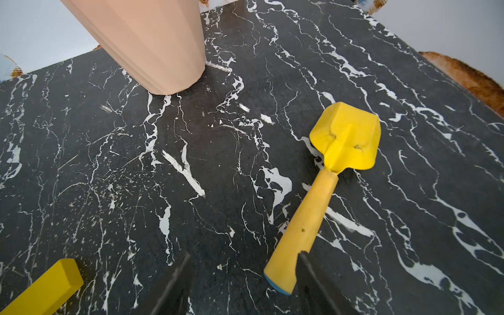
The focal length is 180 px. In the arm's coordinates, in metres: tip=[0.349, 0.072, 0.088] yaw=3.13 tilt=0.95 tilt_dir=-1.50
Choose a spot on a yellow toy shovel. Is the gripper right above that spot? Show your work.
Yellow toy shovel: pixel (346, 136)
Going straight down, the gripper lands at: (255, 259)
Offset right in the picture ≈ 0.095 m
Offset up in the picture ≈ 0.101 m
Picture right, in the arm's axes = (cos(yaw), sin(yaw)) = (cos(3.13), sin(3.13)) = (-1.000, 0.012)
Picture up, in the arm's axes = (-sin(yaw), cos(yaw)) = (-0.012, -1.000)
Move = offset right · picture right + offset up · picture up = 0.095 · (-1.000, 0.012) + 0.101 · (-0.012, -1.000) = (-0.096, -0.100) m
Target = tip + move = (0.349, 0.072) + (-0.096, -0.100) = (0.253, -0.028) m
Distance to move = √((-0.096)² + (-0.100)²) = 0.139 m
Lined up (within 0.02 m)? 0.139 ≥ 0.02, so no
